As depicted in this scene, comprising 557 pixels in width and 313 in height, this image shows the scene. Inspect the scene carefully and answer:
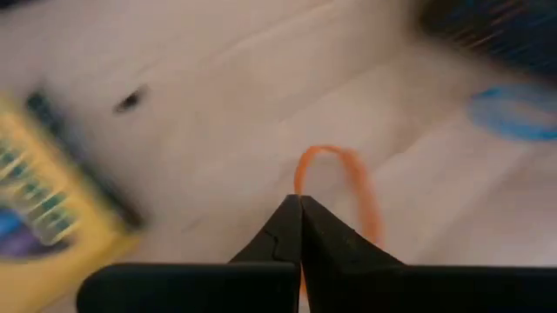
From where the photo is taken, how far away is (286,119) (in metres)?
0.142

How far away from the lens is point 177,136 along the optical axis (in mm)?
128

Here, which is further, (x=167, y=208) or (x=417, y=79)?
(x=417, y=79)

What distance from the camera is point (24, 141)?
0.091 meters

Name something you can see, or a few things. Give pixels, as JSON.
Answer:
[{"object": "orange rubber band", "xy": [335, 188]}]

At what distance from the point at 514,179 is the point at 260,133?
154mm

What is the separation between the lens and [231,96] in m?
0.138

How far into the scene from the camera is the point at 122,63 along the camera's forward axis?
0.130m

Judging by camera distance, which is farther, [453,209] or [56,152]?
[453,209]

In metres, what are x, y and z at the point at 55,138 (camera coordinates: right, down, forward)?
(-0.077, -0.007, 0.098)

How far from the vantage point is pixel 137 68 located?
5.17 inches

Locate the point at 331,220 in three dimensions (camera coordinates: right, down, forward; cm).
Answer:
(1.6, 1.8, 8.2)

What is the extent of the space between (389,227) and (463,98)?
0.319ft

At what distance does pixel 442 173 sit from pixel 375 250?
0.378 feet

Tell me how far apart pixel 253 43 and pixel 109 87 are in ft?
0.239

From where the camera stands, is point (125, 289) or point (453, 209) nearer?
point (125, 289)

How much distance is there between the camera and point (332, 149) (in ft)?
0.471

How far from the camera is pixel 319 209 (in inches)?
3.58
